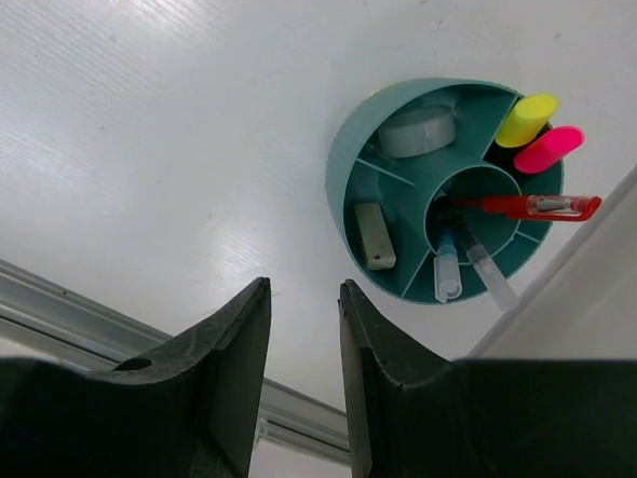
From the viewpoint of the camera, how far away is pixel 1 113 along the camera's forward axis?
29.3cm

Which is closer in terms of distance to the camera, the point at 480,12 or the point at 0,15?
the point at 0,15

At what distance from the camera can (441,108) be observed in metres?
0.275

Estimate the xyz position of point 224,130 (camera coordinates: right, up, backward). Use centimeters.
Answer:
(-7.1, 8.2, -31.9)

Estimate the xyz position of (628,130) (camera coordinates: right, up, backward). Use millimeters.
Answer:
(275, 97, -368)

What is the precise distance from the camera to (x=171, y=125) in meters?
0.313

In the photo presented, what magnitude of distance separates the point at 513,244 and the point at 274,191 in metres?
0.185

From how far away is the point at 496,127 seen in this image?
0.251 m

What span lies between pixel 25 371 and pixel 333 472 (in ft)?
1.646

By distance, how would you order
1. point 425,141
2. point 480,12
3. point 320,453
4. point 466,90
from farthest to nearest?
1. point 320,453
2. point 480,12
3. point 466,90
4. point 425,141

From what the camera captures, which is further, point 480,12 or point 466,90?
point 480,12

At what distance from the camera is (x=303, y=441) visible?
0.460 metres

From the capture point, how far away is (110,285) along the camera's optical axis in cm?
35.6

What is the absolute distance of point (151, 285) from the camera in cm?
36.1

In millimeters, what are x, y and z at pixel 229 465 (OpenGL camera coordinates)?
(-17, -44, -82)

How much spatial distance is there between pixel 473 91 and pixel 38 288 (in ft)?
1.214

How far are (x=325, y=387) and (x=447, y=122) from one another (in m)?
0.289

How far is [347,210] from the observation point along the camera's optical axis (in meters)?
0.335

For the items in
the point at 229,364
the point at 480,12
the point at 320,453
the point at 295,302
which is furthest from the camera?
the point at 320,453

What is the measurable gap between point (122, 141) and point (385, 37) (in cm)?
21.0

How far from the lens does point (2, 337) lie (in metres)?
0.356

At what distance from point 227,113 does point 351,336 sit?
26.0 centimetres
